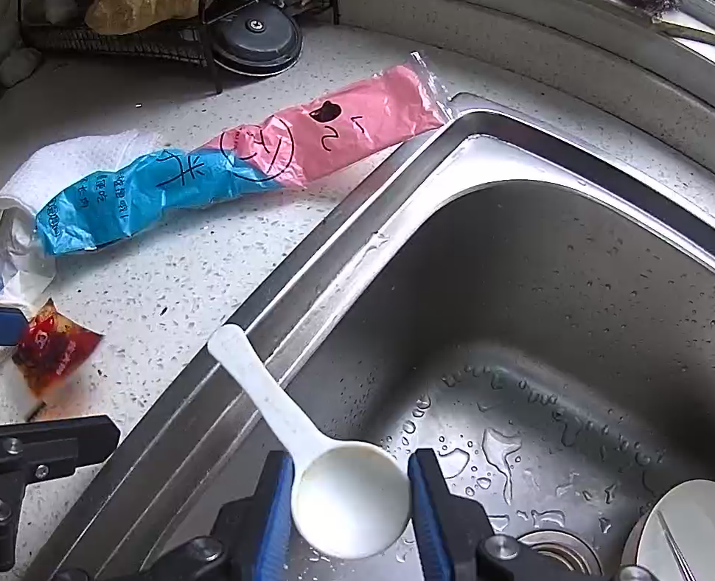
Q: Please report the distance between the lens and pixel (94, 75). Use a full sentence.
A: The camera sees pixel (94, 75) at a depth of 327 millimeters.
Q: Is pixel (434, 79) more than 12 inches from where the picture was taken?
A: No
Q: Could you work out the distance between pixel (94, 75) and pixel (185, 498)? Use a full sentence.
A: From pixel (94, 75) to pixel (185, 498) it is 382 millimeters.
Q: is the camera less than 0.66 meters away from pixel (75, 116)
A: Yes
